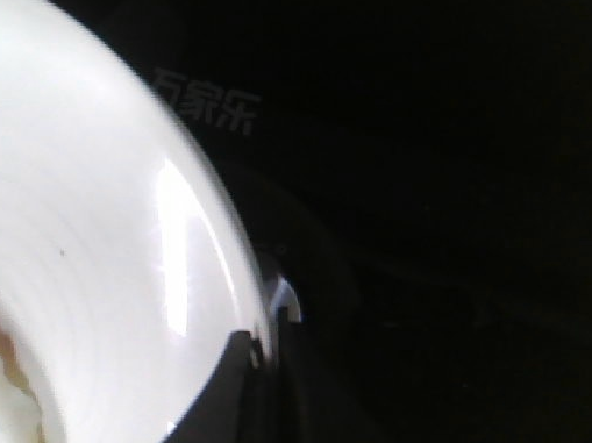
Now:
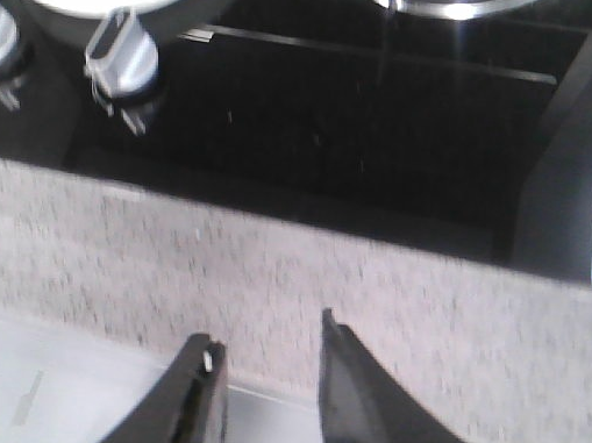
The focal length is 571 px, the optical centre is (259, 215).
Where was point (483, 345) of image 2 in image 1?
out of view
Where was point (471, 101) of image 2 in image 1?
out of view
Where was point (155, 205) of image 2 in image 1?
out of view
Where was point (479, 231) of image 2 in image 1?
out of view
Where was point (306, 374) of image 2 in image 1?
out of view
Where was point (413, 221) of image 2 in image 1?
out of view
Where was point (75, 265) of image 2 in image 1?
out of view
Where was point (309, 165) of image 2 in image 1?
out of view
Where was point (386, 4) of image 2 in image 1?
out of view
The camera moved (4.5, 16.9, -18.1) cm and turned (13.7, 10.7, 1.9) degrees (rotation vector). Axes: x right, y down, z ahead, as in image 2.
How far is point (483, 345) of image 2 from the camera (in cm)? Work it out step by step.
Match in image 1: out of view, so can't triangulate
Estimated depth ~ 27.7 cm
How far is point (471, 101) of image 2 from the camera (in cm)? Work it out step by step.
Match in image 1: out of view, so can't triangulate
Estimated depth ~ 32.2 cm
